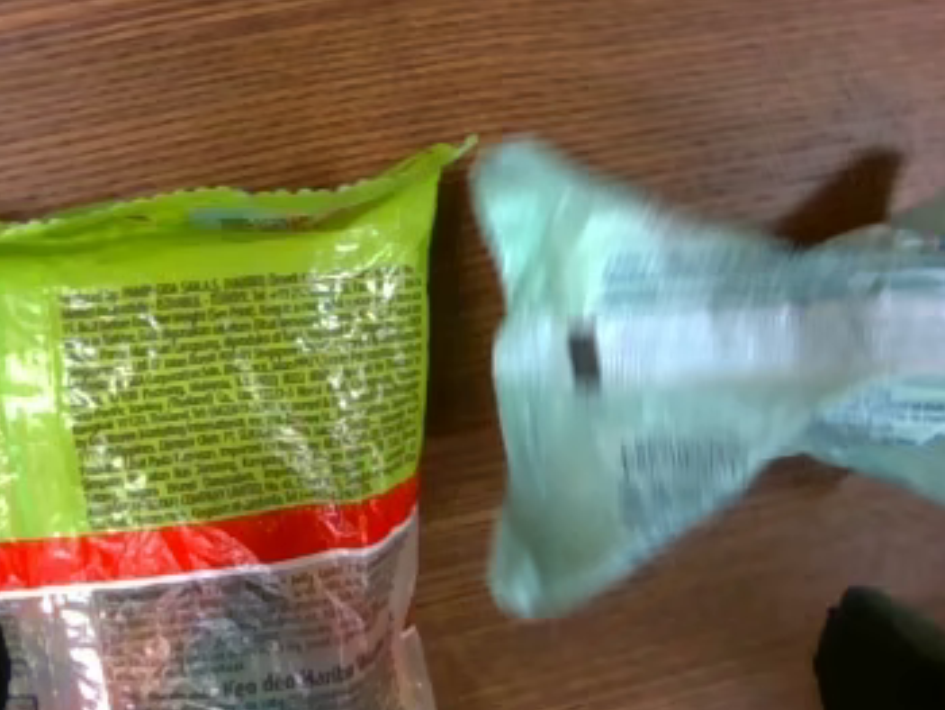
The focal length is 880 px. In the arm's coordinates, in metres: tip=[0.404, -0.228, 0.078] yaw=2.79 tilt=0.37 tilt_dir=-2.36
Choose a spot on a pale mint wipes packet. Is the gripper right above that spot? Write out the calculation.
Pale mint wipes packet: pixel (714, 352)
Spot straight below the gripper: (363, 502)
Error right in the picture ≈ 0.064 m
Error up in the picture ≈ 0.022 m
Picture right, in the arm's axes = (cos(yaw), sin(yaw)) = (cos(2.79), sin(2.79)) = (-0.939, 0.344)
Picture up, in the arm's axes = (-sin(yaw), cos(yaw)) = (-0.344, -0.939)
Move = error right * picture right + error up * picture up = 0.064 * (-0.939, 0.344) + 0.022 * (-0.344, -0.939) = (-0.068, 0.001) m
New position = tip + move = (0.404, -0.228) + (-0.068, 0.001) = (0.336, -0.227) m
Distance to move = sqrt((-0.068)^2 + 0.001^2) = 0.068 m
Lined up (within 0.02 m)? 0.068 >= 0.02, so no
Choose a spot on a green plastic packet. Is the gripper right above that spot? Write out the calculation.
Green plastic packet: pixel (66, 411)
Spot straight below the gripper: (363, 502)
Error right in the picture ≈ -0.045 m
Error up in the picture ≈ 0.016 m
Picture right, in the arm's axes = (cos(yaw), sin(yaw)) = (cos(2.79), sin(2.79)) = (-0.939, 0.344)
Picture up, in the arm's axes = (-sin(yaw), cos(yaw)) = (-0.344, -0.939)
Move = error right * picture right + error up * picture up = -0.045 * (-0.939, 0.344) + 0.016 * (-0.344, -0.939) = (0.037, -0.031) m
New position = tip + move = (0.404, -0.228) + (0.037, -0.031) = (0.441, -0.259) m
Distance to move = sqrt(0.037^2 + (-0.031)^2) = 0.048 m
Lined up (within 0.02 m)? 0.048 >= 0.02, so no
